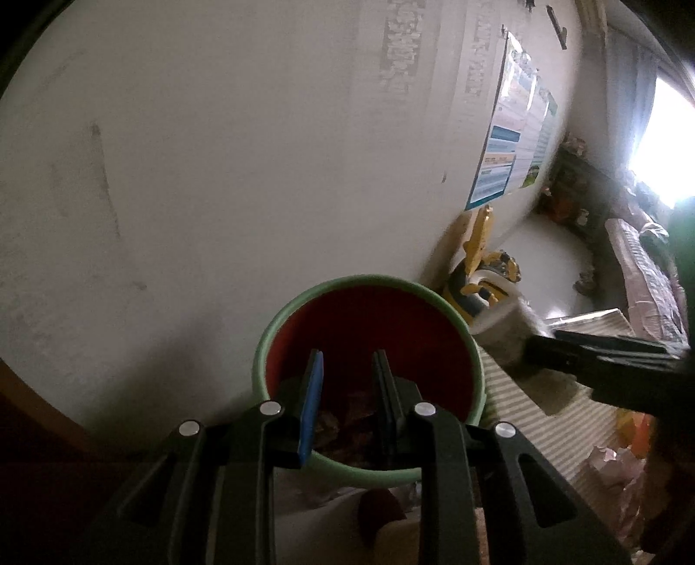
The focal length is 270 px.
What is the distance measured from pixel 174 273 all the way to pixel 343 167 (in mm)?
257

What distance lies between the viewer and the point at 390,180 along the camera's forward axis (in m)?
0.42

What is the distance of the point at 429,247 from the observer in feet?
2.29

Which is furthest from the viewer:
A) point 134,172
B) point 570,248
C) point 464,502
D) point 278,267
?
point 570,248

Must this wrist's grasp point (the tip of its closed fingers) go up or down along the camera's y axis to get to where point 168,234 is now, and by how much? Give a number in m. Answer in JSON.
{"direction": "up", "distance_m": 0.096}

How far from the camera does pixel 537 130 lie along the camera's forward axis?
33.16 inches

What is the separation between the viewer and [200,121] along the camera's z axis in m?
0.18

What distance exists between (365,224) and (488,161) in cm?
50.8

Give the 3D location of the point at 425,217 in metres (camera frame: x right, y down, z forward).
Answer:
(0.179, -0.177, 0.585)

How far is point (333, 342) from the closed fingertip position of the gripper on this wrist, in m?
0.26

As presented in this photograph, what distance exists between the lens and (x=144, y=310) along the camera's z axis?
0.25 meters

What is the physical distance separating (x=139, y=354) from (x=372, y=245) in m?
0.44

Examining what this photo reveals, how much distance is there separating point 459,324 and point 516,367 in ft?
0.49

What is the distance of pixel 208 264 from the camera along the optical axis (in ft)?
0.95

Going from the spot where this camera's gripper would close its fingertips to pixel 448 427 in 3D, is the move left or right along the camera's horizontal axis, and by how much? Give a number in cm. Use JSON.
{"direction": "right", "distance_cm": 3.0}

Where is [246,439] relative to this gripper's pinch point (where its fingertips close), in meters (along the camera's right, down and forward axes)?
(-0.028, 0.006, -0.068)

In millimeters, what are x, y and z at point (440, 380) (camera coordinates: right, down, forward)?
(121, 114, 321)

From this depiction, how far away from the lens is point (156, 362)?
0.30 meters

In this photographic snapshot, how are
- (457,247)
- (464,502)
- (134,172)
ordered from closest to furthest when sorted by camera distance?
1. (464,502)
2. (134,172)
3. (457,247)

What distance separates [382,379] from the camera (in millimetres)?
96

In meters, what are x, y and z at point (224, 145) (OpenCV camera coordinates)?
(-0.123, -0.148, 0.217)

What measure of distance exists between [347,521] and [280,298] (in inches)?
20.86

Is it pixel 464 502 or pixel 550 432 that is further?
pixel 550 432

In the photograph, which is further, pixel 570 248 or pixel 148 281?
pixel 570 248

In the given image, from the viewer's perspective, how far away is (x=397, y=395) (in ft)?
0.28

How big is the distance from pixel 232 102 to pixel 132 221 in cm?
15.2

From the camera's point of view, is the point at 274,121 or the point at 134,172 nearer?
the point at 134,172
